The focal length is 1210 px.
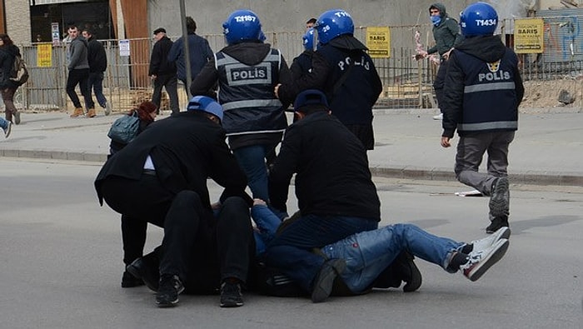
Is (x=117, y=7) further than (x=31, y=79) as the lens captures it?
Yes

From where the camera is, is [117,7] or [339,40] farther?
[117,7]

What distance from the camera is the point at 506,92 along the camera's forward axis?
31.6 ft

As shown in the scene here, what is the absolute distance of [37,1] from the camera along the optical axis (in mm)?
36531

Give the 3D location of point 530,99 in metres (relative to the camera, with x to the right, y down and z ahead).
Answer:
(4.56, -1.24, 23.09)

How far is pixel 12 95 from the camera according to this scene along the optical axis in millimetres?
23266

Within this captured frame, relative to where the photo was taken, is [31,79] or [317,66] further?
[31,79]

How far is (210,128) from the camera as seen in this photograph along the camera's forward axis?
7.29 metres

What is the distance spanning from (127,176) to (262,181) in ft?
7.53

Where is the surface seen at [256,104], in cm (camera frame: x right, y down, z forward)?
(-27, -46, 917)

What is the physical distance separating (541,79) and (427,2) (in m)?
8.29

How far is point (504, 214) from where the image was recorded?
9461 millimetres

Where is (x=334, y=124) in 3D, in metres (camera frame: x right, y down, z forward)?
(0.26, -0.25, 7.43)

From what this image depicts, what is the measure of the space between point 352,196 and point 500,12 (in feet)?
75.7

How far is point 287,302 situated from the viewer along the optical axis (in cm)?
724

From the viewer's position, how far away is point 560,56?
23.6m

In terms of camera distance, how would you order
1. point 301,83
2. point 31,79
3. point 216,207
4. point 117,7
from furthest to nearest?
point 117,7, point 31,79, point 301,83, point 216,207

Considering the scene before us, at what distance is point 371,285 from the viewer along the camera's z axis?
7.36 meters

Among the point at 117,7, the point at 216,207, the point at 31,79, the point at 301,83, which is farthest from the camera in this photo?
the point at 117,7

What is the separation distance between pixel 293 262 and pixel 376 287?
2.27ft

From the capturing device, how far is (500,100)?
378 inches

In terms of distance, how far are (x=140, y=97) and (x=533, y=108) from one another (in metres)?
8.48

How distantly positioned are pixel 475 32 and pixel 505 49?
277 mm
